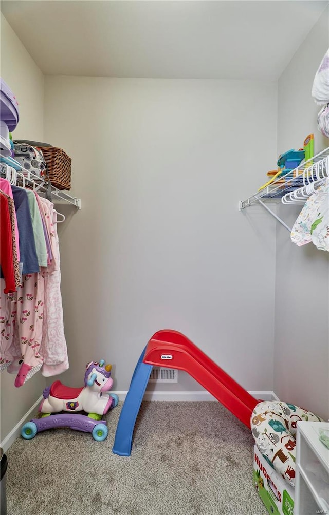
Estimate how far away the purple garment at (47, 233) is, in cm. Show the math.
Edges: (41, 206), (49, 266)
Physical size ≈ 33.3 cm
Size in the image = √((49 − 41)² + (266 − 206)²) = 61 px
Focal length ≈ 260 px
Distance = focal length × physical size ÷ size in the image = 260 × 33.3 ÷ 61 = 141.9 cm
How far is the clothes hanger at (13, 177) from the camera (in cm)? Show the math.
Edges: (13, 168), (13, 185)
Physical size ≈ 8.5 cm
Size in the image = 185 − 168 = 17 px
Distance = focal length × physical size ÷ size in the image = 260 × 8.5 ÷ 17 = 130.0 cm
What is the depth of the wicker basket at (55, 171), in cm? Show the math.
Edges: (53, 146), (65, 191)
Physical size ≈ 30.0 cm
Size in the image = √((65 − 53)² + (191 − 146)²) = 47 px
Distance = focal length × physical size ÷ size in the image = 260 × 30.0 ÷ 47 = 166.0 cm
